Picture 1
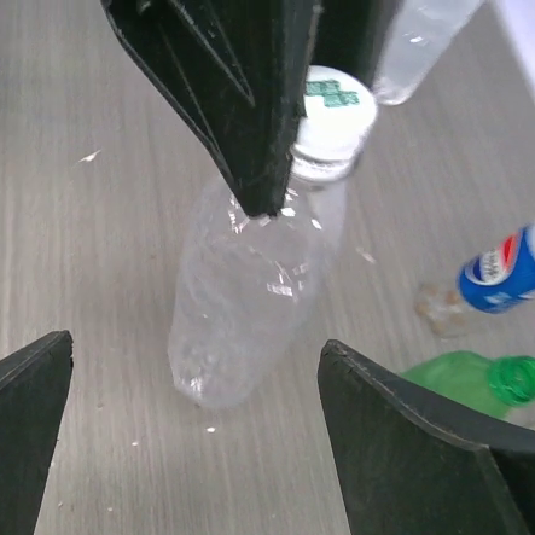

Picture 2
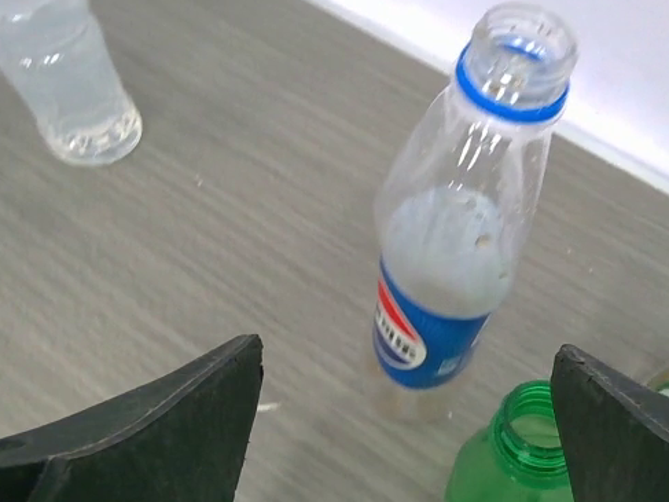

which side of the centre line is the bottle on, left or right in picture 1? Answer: Right.
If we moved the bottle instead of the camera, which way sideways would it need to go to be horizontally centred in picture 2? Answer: Left.
